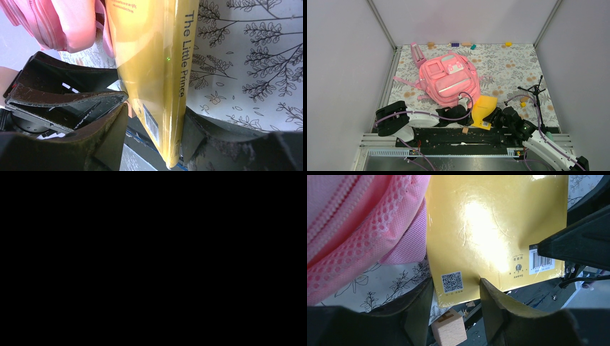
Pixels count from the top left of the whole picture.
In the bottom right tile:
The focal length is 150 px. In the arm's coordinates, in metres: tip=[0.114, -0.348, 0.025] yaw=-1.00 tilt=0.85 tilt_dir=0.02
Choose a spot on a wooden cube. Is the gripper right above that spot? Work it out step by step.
Wooden cube: at (449, 329)
Going straight down, the gripper lands at: (457, 281)
Gap right in the picture ≈ -0.006 m
Gap up in the picture ≈ -0.053 m
Picture right, in the arm's axes = (cos(yaw), sin(yaw)) = (cos(-1.00), sin(-1.00)) = (0.540, -0.841)
Picture up, in the arm's axes = (-sin(yaw), cos(yaw)) = (0.841, 0.540)
Move = gap right × picture right + gap up × picture up = -0.006 × (0.540, -0.841) + (-0.053) × (0.841, 0.540) = (-0.048, -0.024) m
New position = tip + move = (0.114, -0.348) + (-0.048, -0.024) = (0.066, -0.372) m
Length of the move = √((-0.048)² + (-0.024)²) = 0.054 m
Lined up (within 0.02 m)? 0.054 ≥ 0.02, so no
